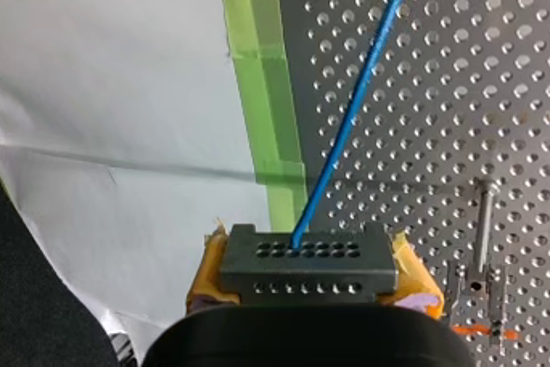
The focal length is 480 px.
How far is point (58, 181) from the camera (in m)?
0.577
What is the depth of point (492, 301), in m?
0.259
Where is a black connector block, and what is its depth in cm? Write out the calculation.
Position in the image: (309, 263)
Edges: (220, 266), (394, 262)
Size in the image = √((394 − 220)² + (266 − 262)²) = 174 px
Actual size ≈ 4.1 cm
Distance from the camera = focal length × actual size ÷ size in the image = 480 × 4.1 ÷ 174 = 11.3 cm
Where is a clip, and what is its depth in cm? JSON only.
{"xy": [483, 247], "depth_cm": 30.8}
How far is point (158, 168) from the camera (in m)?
0.503
